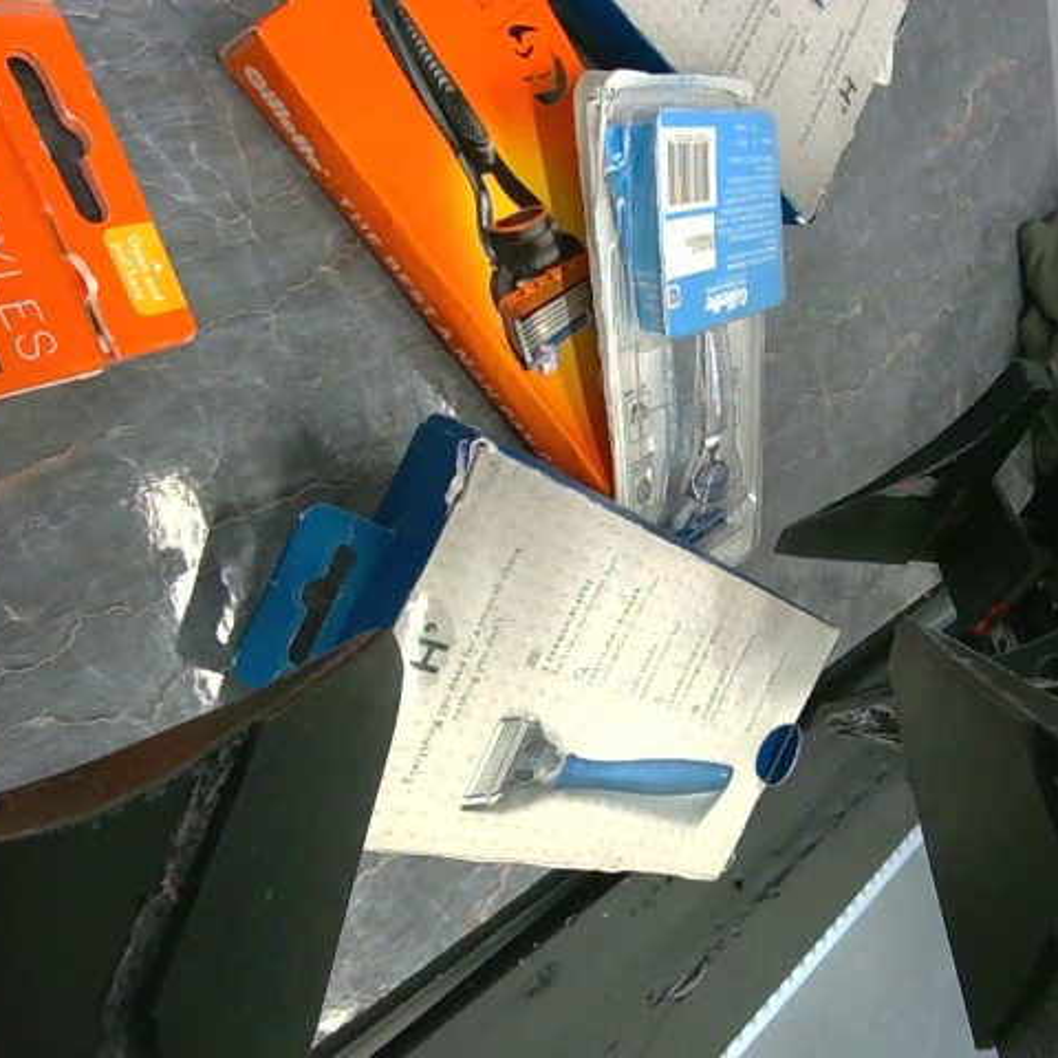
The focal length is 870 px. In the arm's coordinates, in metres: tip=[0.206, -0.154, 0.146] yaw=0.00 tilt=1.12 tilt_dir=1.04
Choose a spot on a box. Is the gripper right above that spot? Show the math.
Box: at (607, 688)
Where the gripper would land: (351, 607)
Offset right in the picture ≈ 0.082 m
Offset up in the picture ≈ -0.030 m
Picture right, in the arm's axes = (cos(yaw), sin(yaw)) = (cos(0.00), sin(0.00)) = (1.000, 0.000)
Picture up, in the arm's axes = (-sin(yaw), cos(yaw)) = (0.000, 1.000)
Move = offset right × picture right + offset up × picture up = 0.082 × (1.000, 0.000) + (-0.030) × (0.000, 1.000) = (0.082, -0.030) m
New position = tip + move = (0.206, -0.154) + (0.082, -0.030) = (0.288, -0.184) m
Distance to move = √(0.082² + (-0.030)²) = 0.087 m
Lined up (within 0.02 m)? 0.087 ≥ 0.02, so no
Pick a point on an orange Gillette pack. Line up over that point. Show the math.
Orange Gillette pack: at (426, 111)
Where the gripper would land: (351, 607)
Offset right in the picture ≈ 0.028 m
Offset up in the picture ≈ 0.141 m
Picture right, in the arm's axes = (cos(yaw), sin(yaw)) = (cos(0.00), sin(0.00)) = (1.000, 0.000)
Picture up, in the arm's axes = (-sin(yaw), cos(yaw)) = (0.000, 1.000)
Move = offset right × picture right + offset up × picture up = 0.028 × (1.000, 0.000) + 0.141 × (0.000, 1.000) = (0.028, 0.141) m
New position = tip + move = (0.206, -0.154) + (0.028, 0.141) = (0.234, -0.013) m
Distance to move = √(0.028² + 0.141²) = 0.144 m
Lined up before the move (within 0.02 m)? 0.144 ≥ 0.02, so no
